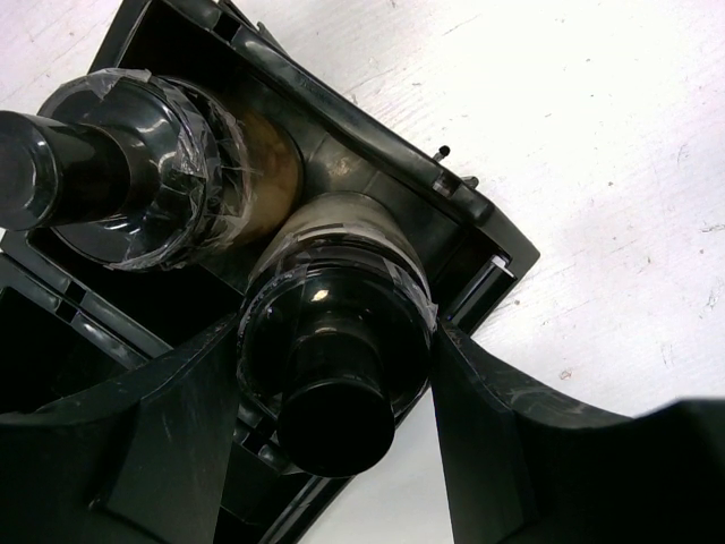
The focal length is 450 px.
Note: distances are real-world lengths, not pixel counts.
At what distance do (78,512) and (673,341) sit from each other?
261 millimetres

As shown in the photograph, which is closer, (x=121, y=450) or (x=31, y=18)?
(x=121, y=450)

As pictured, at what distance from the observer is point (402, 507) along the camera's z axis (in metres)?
0.261

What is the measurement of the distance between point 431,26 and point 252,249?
0.140m

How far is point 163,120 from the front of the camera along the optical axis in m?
0.115

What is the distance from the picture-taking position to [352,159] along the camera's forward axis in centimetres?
22.2

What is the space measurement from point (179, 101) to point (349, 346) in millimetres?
81

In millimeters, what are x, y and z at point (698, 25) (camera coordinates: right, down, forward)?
(154, -112, 198)

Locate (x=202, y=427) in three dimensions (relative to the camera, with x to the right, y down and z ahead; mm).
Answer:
(-36, 36, 106)

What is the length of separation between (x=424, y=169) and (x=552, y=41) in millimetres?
118

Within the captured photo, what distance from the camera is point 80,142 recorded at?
0.098 m

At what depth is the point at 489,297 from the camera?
0.192 m

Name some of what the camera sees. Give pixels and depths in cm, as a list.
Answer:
- tray [374, 147]: 14.6 cm
- black-capped shaker [334, 340]: 9.9 cm

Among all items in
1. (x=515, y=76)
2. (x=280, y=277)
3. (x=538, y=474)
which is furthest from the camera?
(x=515, y=76)

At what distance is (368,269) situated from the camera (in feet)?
0.370

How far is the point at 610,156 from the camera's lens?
212 mm

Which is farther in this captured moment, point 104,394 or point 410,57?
point 410,57

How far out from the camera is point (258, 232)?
0.172m
